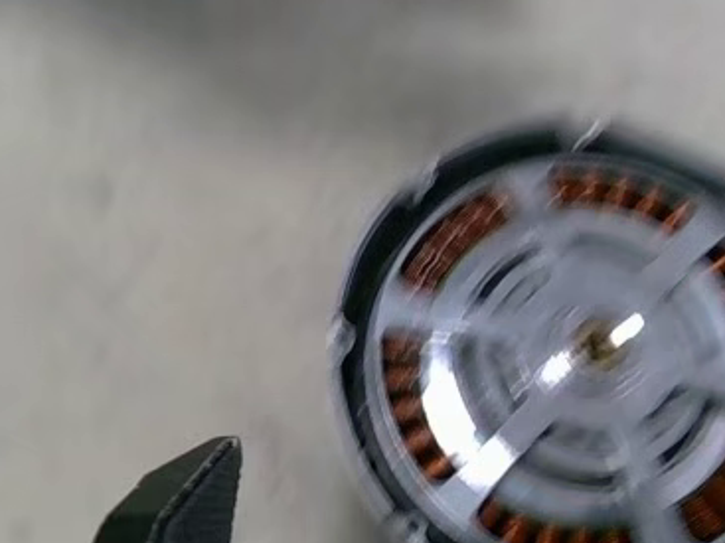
**Depth check: is the point at [417, 542] in front of the point at [708, 66] from the camera's point of view?
Options: Yes | No**
Yes

**which of the point at [196, 376] and the point at [425, 419] does the camera see from farther away
Options: the point at [196, 376] | the point at [425, 419]**
the point at [196, 376]

**For this image, determine the depth of the spoked rotor at [579, 352].
Options: 13.0cm | 19.2cm**
13.0cm

**For the log: distance between the spoked rotor at [579, 352] and the point at [708, 66]?
Options: 9.1cm | 13.9cm**
9.1cm

**Identify the one closer to the camera: the point at [309, 91] or the point at [459, 382].
Options: the point at [309, 91] | the point at [459, 382]**
the point at [459, 382]

**need distance the point at [459, 382] to the point at [417, 542]
Options: 2.7cm | 4.3cm | 6.9cm**
2.7cm

**What's the camera's distance to the point at [510, 387]?
Options: 3.1cm | 6.3cm | 26.1cm | 12.8cm**
12.8cm

